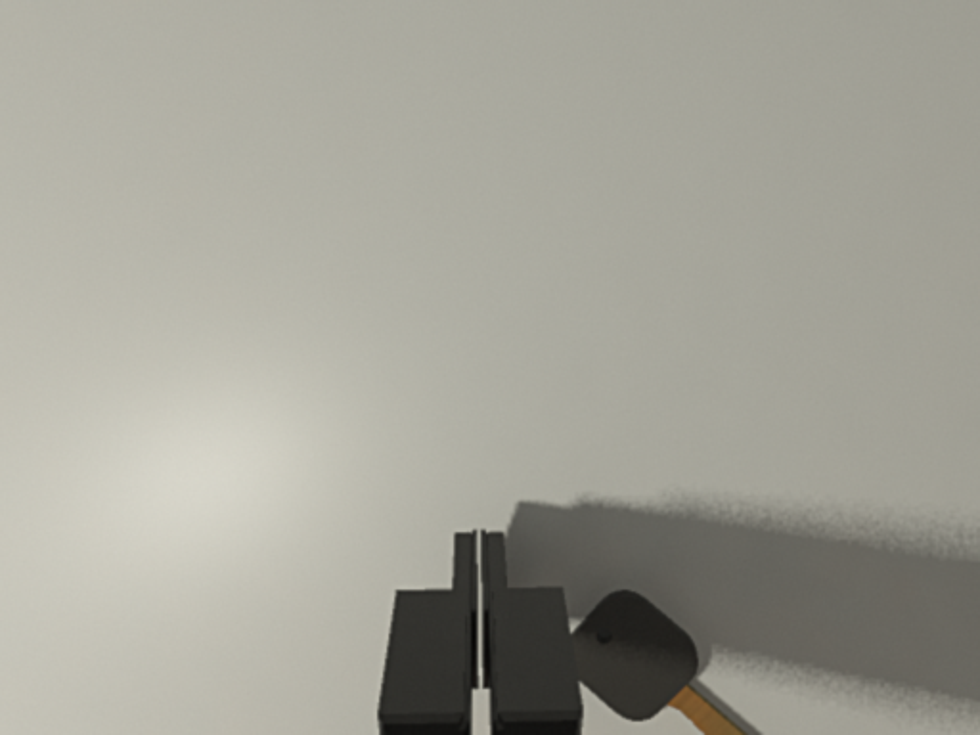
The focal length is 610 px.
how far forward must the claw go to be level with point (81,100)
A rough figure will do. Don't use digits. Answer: three inches
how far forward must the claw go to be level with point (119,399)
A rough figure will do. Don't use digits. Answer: two inches
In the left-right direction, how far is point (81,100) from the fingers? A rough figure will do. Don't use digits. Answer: left by four inches
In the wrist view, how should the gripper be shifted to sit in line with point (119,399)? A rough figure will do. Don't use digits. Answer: left by four inches; up by one inch
